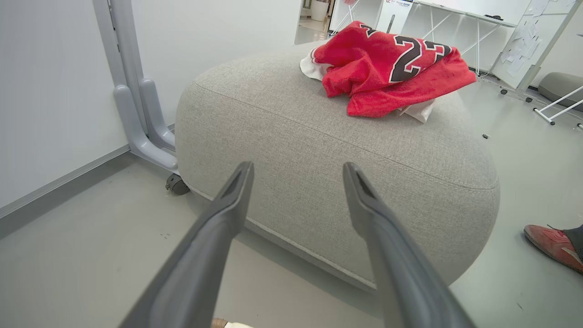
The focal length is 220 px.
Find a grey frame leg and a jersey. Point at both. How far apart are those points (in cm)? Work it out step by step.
Grey frame leg: at (132, 114), depth ≈ 54.0 cm
Jersey: at (387, 64), depth ≈ 29.8 cm
Gap in the image plane ≈ 52.1 cm
Depth gap = 54.0 − 29.8 = 24.2 cm
Distance = √(gap in the image plane² + depth gap²) = √(52.1² + 24.2²) = 57.4 cm
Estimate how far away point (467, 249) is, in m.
0.282
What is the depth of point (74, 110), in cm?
43.4
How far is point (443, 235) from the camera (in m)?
0.276
